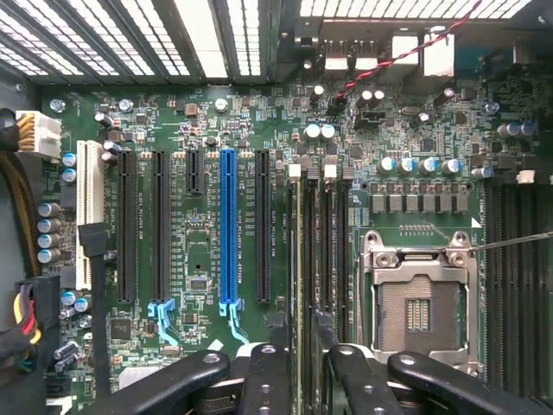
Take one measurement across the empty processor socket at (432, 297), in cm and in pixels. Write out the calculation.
Real size ≈ 6.7 cm
Edges: (372, 297), (478, 298)
Size in the image = √((478 − 372)² + (298 − 297)²) = 106 px
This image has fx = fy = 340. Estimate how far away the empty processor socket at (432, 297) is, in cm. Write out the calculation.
Distance from the camera = focal length × real size / size in the image = 340 × 6.7 / 106 = 21.5 cm
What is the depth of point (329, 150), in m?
0.209
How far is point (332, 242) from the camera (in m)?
0.207
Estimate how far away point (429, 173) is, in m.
0.211
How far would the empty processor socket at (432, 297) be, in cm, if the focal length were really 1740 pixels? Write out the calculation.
Distance from the camera = focal length × real size / size in the image = 1740 × 6.7 / 106 = 110.0 cm
